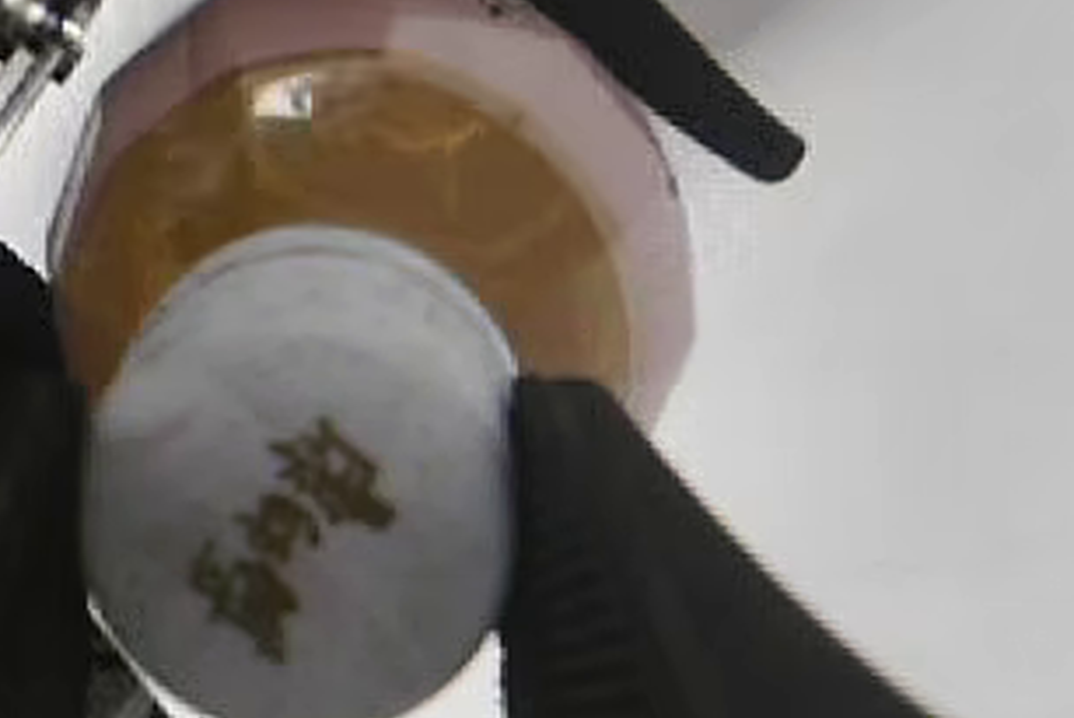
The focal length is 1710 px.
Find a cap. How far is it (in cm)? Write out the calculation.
Position in the image: (299, 471)
Endpoints: (89, 477), (509, 484)
Size in the image = √((509 - 89)² + (484 - 477)²) = 420 px
Physical size ≈ 2.7 cm
Depth = focal length × physical size / size in the image = 1710 × 2.7 / 420 = 11.0 cm
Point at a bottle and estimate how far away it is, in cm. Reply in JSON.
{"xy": [362, 201], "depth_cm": 14.5}
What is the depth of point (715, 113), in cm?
18.0
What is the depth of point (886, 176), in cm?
31.6
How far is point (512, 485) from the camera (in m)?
0.108
